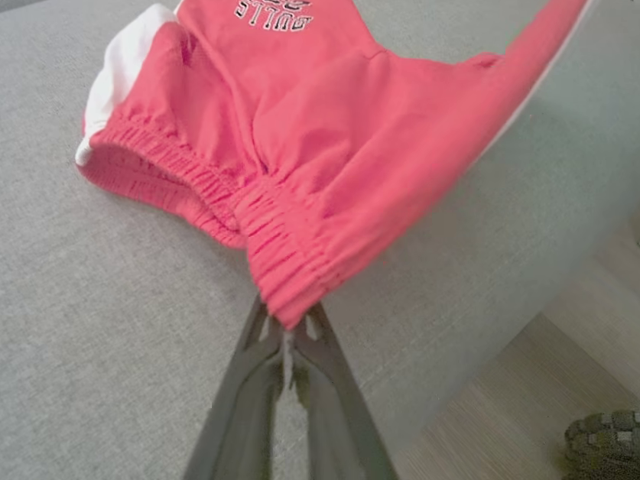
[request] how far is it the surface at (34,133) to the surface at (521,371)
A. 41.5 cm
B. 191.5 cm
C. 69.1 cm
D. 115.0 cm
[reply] C
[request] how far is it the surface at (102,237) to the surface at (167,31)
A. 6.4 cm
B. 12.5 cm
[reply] B
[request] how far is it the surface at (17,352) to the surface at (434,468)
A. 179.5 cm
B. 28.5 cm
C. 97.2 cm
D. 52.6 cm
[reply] D
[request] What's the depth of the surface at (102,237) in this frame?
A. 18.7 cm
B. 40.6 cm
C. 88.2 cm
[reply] A
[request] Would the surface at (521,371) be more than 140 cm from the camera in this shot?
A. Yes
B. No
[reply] B
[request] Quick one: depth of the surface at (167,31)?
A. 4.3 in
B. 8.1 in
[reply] B
